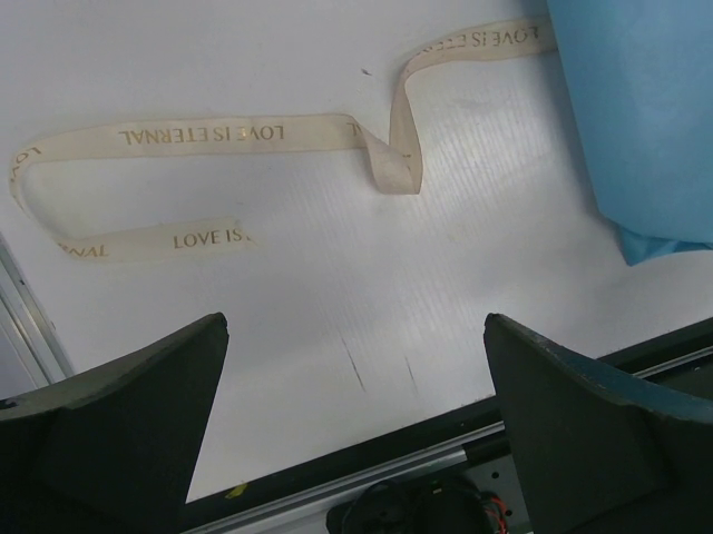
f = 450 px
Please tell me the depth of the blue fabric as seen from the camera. 0.266 m
